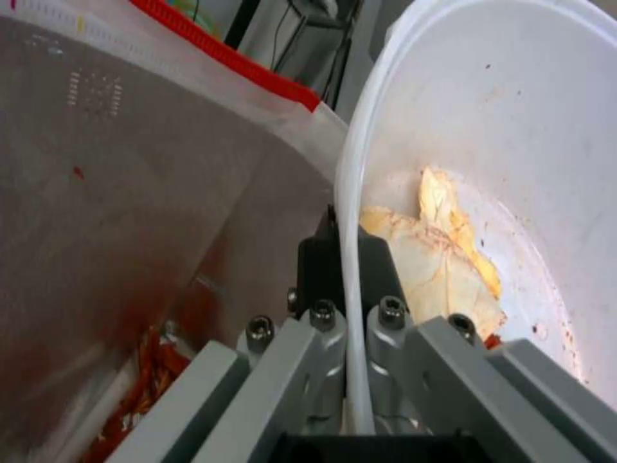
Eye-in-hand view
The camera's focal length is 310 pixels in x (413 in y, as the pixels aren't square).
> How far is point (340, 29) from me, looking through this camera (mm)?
1947 mm
